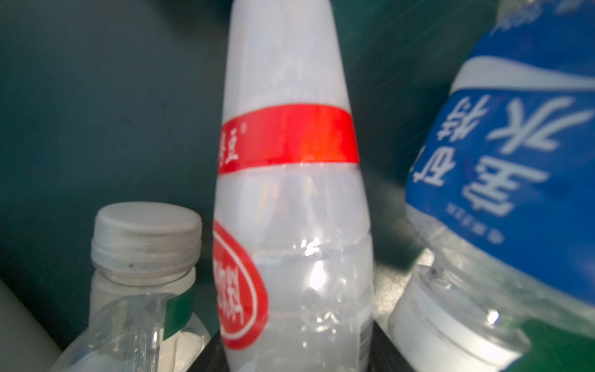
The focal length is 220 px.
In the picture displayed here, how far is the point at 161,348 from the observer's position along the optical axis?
0.287 ft

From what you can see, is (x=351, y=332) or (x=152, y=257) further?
(x=152, y=257)

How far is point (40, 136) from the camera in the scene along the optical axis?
0.404 feet

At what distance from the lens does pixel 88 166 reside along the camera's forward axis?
12.1cm

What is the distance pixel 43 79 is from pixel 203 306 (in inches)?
5.51

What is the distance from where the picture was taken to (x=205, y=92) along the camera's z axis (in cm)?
10.4

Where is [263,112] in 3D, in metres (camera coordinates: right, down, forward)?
(-0.010, -0.019, 0.065)

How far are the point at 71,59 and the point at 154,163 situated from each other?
0.060 metres

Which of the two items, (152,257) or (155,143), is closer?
(152,257)

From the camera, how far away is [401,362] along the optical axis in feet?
0.212

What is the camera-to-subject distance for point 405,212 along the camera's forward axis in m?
0.097

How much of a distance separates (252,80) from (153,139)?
7.4cm

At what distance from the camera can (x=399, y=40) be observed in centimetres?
8.9

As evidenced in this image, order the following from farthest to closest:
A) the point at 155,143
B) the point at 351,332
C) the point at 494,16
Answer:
the point at 155,143
the point at 494,16
the point at 351,332

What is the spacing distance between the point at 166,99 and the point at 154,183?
4.0 cm

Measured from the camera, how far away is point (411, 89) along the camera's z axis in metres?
0.091

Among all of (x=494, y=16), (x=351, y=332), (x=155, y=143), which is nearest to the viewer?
(x=351, y=332)

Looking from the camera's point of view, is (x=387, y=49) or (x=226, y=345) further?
(x=387, y=49)

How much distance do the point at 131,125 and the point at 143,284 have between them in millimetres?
74

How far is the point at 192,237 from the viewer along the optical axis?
9.6cm

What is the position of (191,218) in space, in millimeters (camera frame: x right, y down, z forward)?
(-49, 15, 100)

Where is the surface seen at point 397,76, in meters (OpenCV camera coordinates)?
(0.039, -0.039, 0.091)

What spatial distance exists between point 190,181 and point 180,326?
6.3 cm
